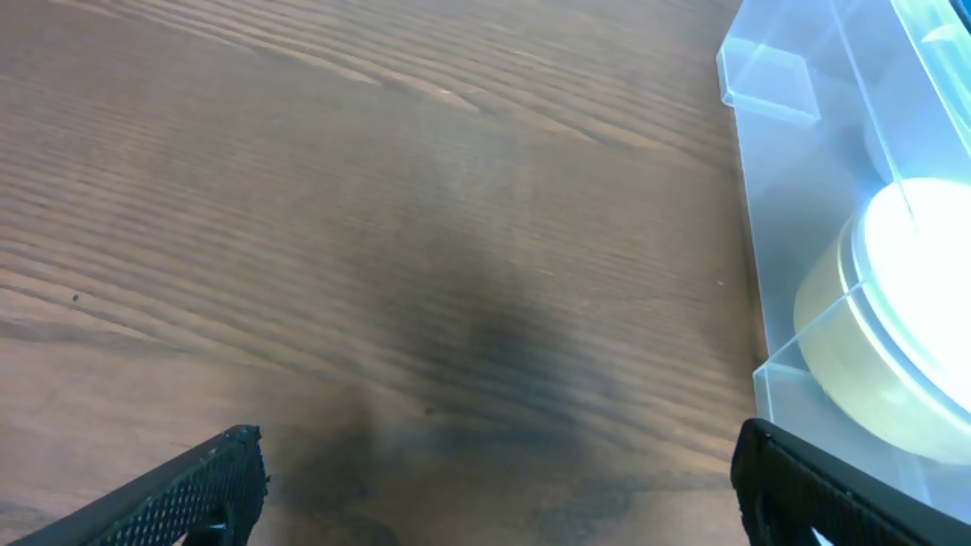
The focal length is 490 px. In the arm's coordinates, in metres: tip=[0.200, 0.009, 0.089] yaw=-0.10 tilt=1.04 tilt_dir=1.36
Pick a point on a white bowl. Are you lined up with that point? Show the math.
White bowl: pixel (911, 305)
Where the gripper would land if lowered straight down: (433, 513)
Offset right in the picture ≈ 0.156 m
Offset up in the picture ≈ 0.061 m
Picture right, in the arm's axes = (cos(yaw), sin(yaw)) = (cos(-0.10), sin(-0.10)) = (0.995, -0.100)
Picture up, in the arm's axes = (-sin(yaw), cos(yaw)) = (0.100, 0.995)
Move = offset right × picture right + offset up × picture up = 0.156 × (0.995, -0.100) + 0.061 × (0.100, 0.995) = (0.161, 0.045) m
New position = tip + move = (0.200, 0.009) + (0.161, 0.045) = (0.361, 0.054) m
Length of the move = √(0.161² + 0.045²) = 0.167 m
Lined up (within 0.02 m)? 0.167 ≥ 0.02, so no
